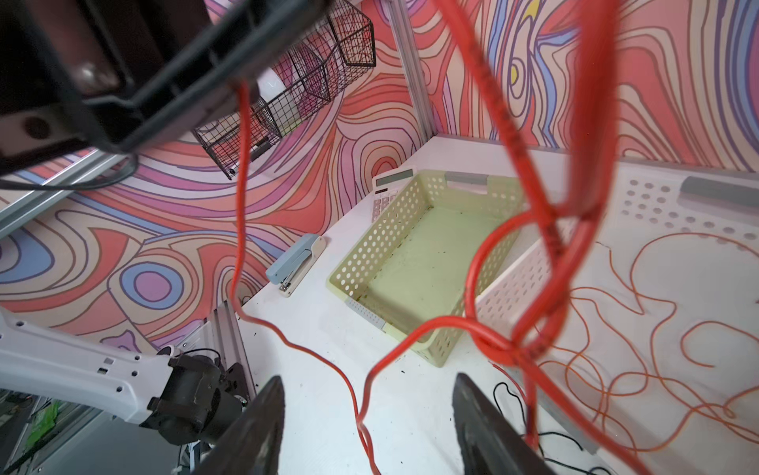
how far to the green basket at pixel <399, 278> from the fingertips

399 mm.

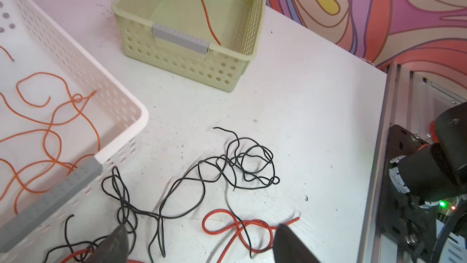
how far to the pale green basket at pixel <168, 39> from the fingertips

254 mm.

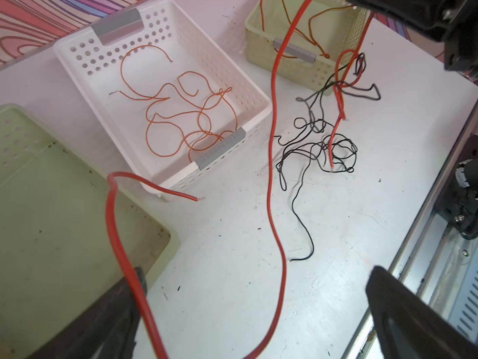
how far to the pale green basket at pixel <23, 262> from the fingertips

375 mm.

